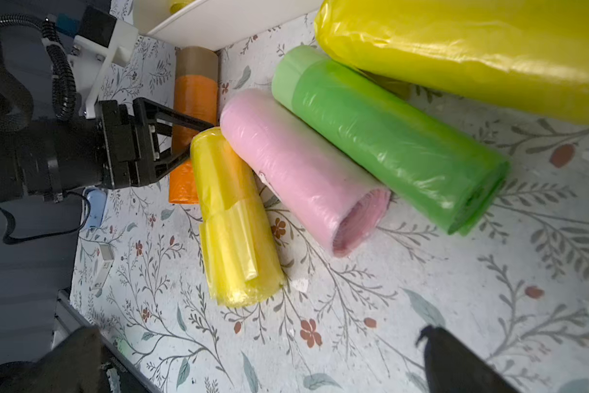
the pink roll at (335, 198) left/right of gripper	Right.
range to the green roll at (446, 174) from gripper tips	10.8cm.
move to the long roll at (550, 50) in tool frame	11.0cm to the right, 6.6cm up, 7.0cm forward.
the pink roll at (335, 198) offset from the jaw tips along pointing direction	9.1cm.
